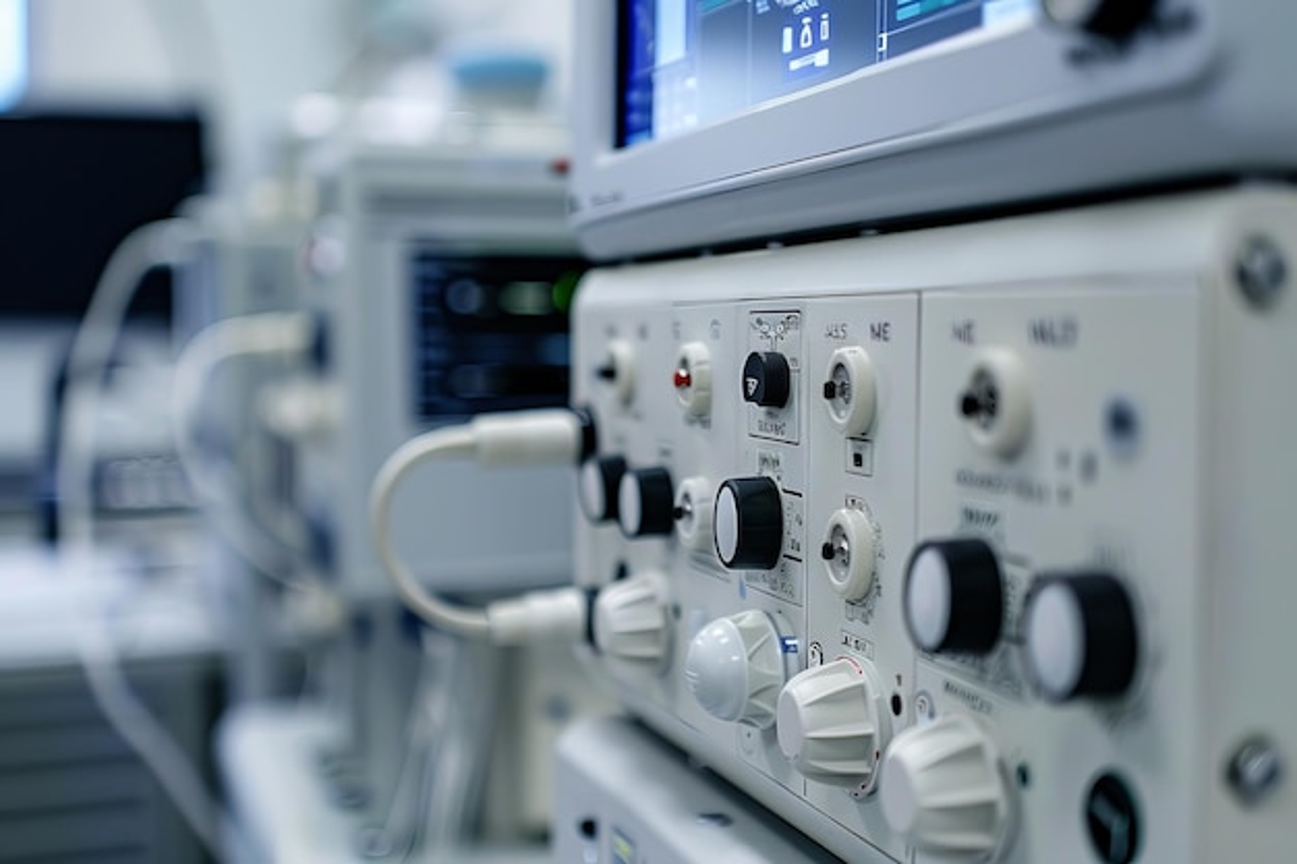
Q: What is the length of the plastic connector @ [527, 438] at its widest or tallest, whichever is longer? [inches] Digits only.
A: 1.7
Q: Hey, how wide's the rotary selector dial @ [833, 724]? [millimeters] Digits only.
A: 38
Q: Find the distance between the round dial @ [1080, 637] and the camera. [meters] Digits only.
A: 0.601
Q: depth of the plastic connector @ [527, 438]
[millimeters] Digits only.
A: 883
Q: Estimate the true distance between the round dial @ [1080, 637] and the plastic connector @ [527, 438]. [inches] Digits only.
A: 13.0
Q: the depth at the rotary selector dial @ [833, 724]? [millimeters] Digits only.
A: 688
